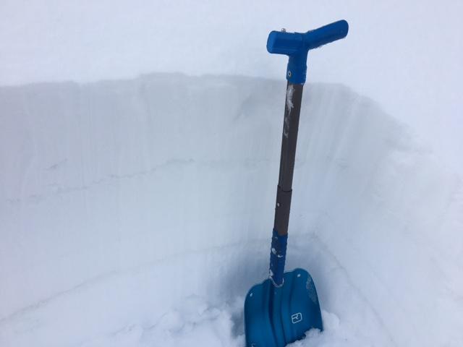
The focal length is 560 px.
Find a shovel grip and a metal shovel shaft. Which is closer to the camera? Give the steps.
Shovel grip: at (303, 46), depth: about 98.5 cm
Metal shovel shaft: at (286, 181), depth: about 112.5 cm
Compare the depths: 98.5 < 112.5
Closer to the camera: shovel grip
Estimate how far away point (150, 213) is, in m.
1.154
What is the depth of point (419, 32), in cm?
130.9
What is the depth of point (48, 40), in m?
1.027
